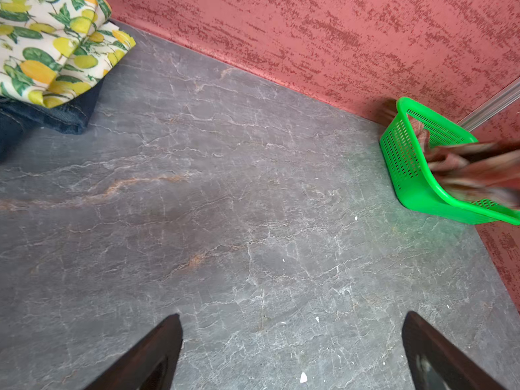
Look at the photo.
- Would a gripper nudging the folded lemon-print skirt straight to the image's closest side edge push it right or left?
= left
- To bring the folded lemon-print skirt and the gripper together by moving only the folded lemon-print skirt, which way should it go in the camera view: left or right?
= right
